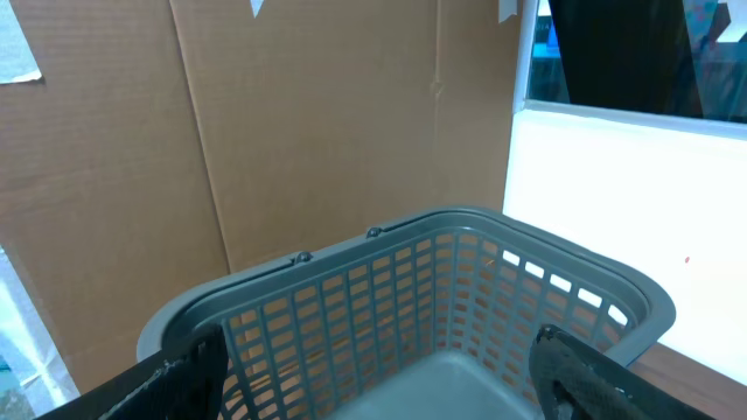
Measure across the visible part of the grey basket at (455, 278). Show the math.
Physical size ≈ 45.9 cm
Opposite edges: (151, 320), (674, 308)
Size in the image = √((674 - 151)² + (320 - 308)²) = 523 px
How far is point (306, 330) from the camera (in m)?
0.441
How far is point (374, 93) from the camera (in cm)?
54.8
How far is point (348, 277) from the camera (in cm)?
45.7
